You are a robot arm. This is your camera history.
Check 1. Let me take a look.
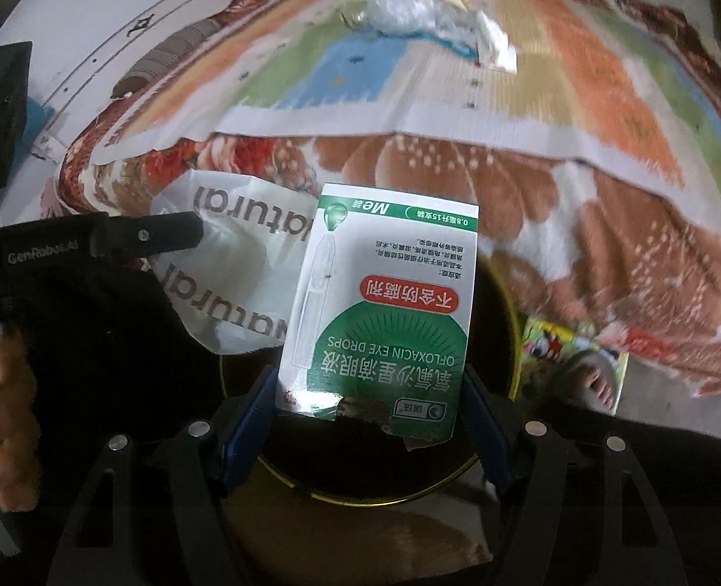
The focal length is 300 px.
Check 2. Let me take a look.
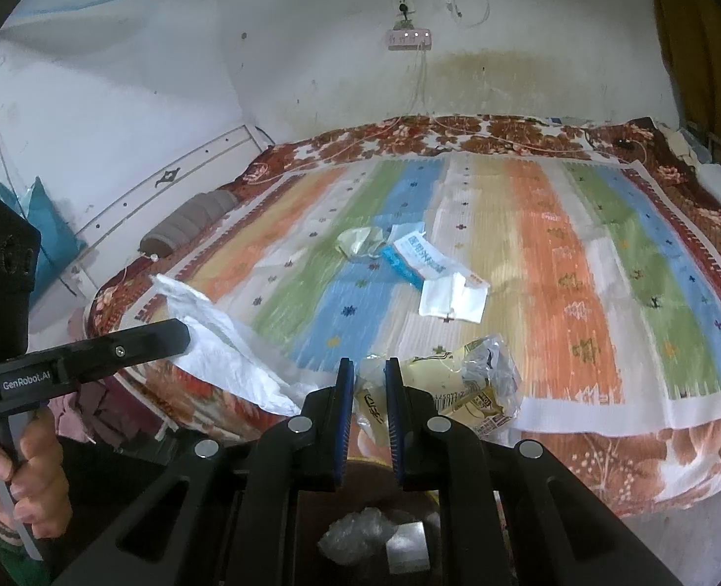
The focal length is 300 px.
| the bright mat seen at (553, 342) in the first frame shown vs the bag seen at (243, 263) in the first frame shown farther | the bright mat |
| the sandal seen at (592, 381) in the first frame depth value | 12.7in |
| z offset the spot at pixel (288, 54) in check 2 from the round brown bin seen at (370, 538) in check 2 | 29.0in |
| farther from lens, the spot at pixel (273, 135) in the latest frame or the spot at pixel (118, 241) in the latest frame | the spot at pixel (273, 135) in the latest frame |
